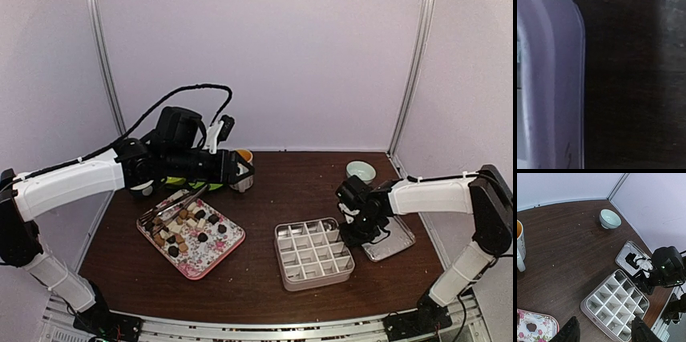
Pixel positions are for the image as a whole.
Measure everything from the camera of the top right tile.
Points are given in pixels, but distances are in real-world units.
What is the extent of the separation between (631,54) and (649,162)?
0.051m

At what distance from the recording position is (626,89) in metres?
0.106

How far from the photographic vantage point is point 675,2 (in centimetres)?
9.4

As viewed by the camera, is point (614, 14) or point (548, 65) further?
point (614, 14)

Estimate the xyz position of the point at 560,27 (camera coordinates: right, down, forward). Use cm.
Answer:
(-1.1, -1.5, 6.7)

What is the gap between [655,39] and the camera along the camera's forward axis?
3.92 inches

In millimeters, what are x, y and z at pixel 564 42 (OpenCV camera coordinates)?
(-10, -12, 71)

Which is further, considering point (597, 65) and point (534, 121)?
point (597, 65)

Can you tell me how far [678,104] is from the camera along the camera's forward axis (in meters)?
0.106

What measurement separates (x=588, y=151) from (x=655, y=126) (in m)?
0.032

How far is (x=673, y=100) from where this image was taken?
105mm

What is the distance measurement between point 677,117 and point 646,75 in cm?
2.3

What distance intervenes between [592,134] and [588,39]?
4.1 centimetres

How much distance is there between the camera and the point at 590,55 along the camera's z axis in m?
0.104

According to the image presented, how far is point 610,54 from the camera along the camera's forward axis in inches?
4.05

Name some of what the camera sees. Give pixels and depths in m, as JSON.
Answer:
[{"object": "divided box", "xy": [552, 97], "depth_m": 0.061}]

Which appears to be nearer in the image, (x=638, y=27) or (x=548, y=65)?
(x=548, y=65)

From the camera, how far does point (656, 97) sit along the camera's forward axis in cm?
10.6
